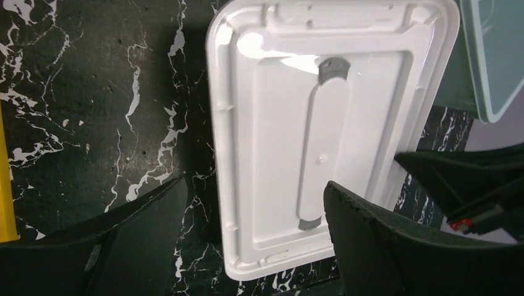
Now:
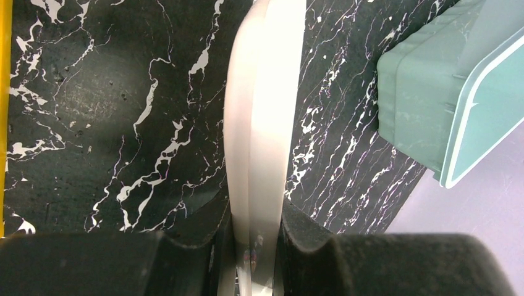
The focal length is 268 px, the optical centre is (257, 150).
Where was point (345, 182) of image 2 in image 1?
hidden
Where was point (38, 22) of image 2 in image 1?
[13, 26]
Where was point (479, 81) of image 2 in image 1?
out of view
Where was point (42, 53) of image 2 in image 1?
[24, 56]
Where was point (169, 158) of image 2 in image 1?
[170, 149]
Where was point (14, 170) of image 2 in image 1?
[19, 178]
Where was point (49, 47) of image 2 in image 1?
[29, 49]
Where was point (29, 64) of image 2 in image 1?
[13, 67]
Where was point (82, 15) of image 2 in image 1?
[53, 13]
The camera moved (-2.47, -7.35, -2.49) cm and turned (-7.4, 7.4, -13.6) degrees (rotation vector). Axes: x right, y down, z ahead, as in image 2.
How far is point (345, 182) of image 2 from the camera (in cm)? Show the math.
Match in image 1: hidden, so can't triangulate
Estimated depth ≈ 52.8 cm
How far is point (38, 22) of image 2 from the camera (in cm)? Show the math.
Match in image 1: (13, 26)
Lens distortion: small
Corrected for the turn = (13, 26) rotated by (7.4, -7.4, 13.6) degrees = (-36, -115)
Disparity in y = -115 - 22 = -137 px
Pixels from centre = -115 - 150 = -265 px
Depth = (focal length * move down - pixels from centre * move ahead) / disparity = (268 * (-7.35) - (-265) * (-2.49)) / (-137) = (-1969.8 - 659.85) / (-137) = -2629.65 / (-137) = 19.2 cm
